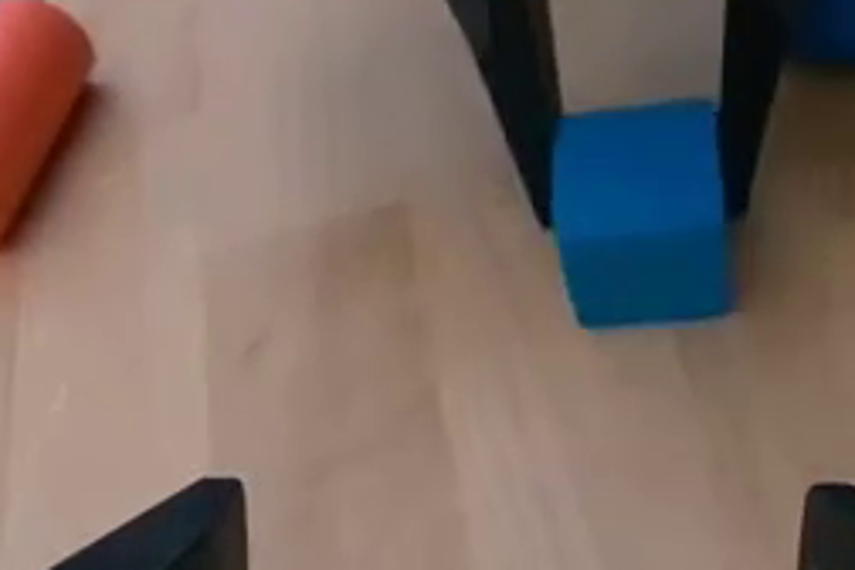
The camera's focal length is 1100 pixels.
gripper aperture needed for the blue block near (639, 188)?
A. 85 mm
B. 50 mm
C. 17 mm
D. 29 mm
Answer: D
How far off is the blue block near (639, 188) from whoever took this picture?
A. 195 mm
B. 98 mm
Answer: A
